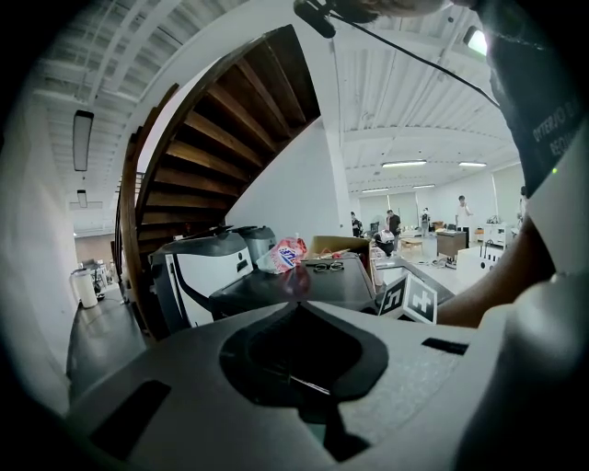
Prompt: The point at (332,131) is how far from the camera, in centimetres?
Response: About 166.5 cm.

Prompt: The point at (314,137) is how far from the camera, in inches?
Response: It's 64.0 in away.

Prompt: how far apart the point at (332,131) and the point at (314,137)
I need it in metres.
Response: 0.325 m

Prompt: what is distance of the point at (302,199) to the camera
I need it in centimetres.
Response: Looks like 177.1 cm.

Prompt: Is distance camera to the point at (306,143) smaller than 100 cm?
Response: No

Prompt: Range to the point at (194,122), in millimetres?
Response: That's 747 mm.

